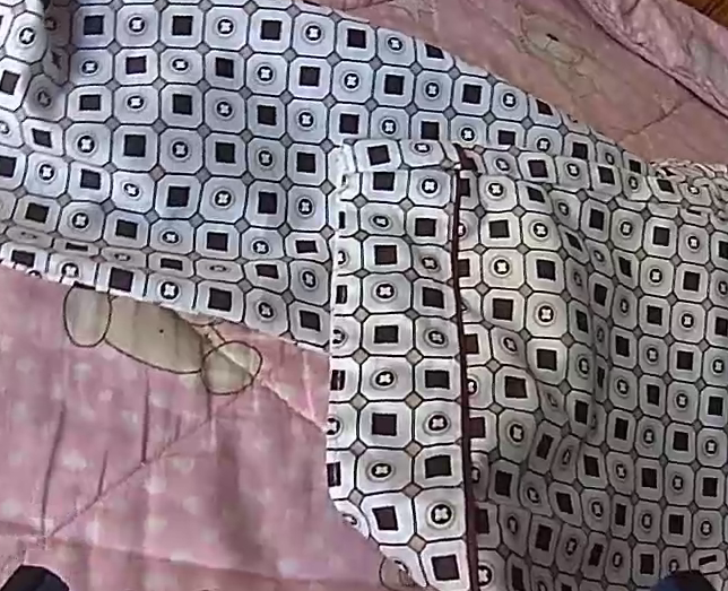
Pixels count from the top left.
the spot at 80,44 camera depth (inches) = 7.8
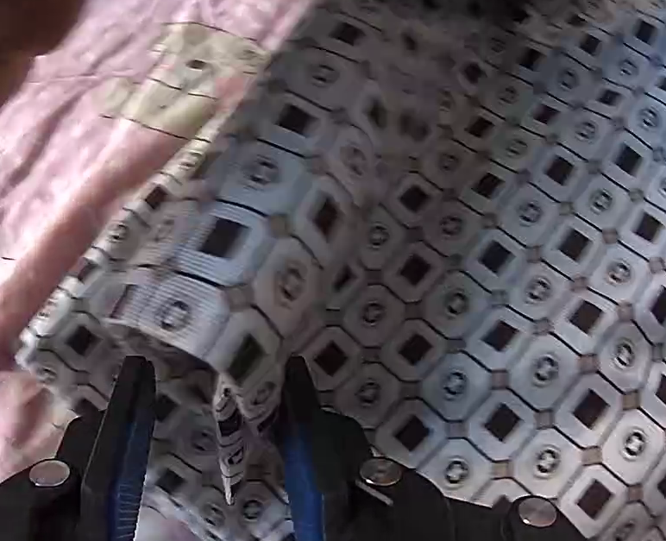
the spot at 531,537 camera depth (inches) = 2.8
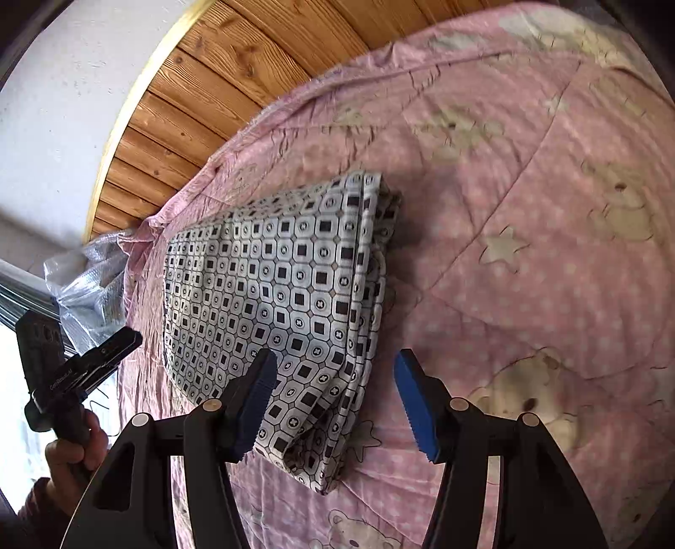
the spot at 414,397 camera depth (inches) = 3.5
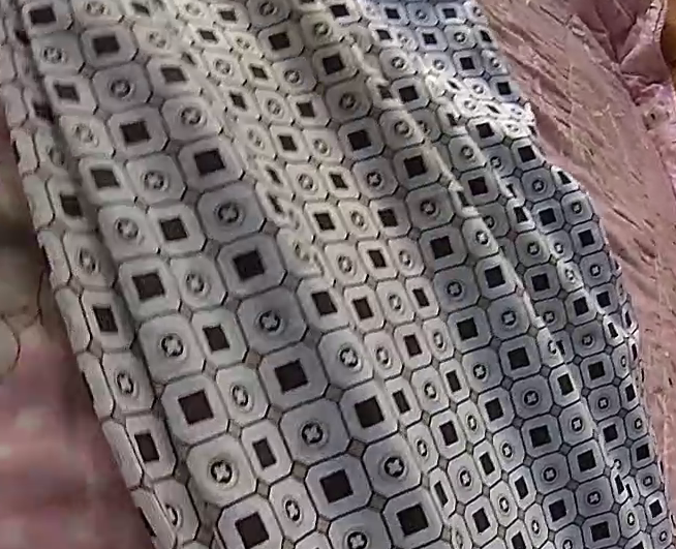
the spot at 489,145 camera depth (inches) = 10.5
